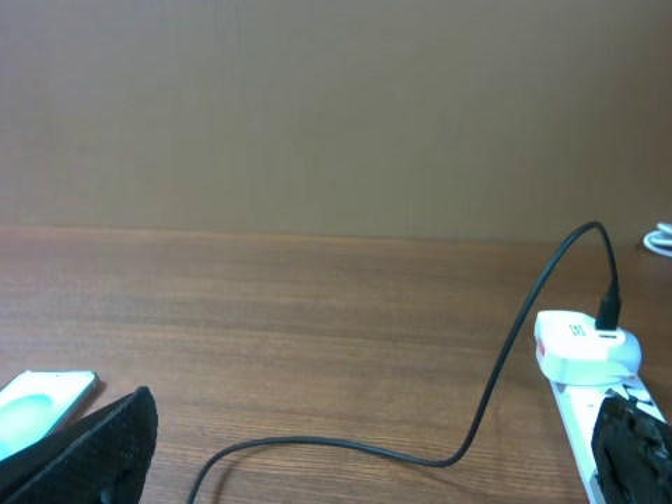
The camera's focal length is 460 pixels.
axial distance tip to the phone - 191 millimetres.
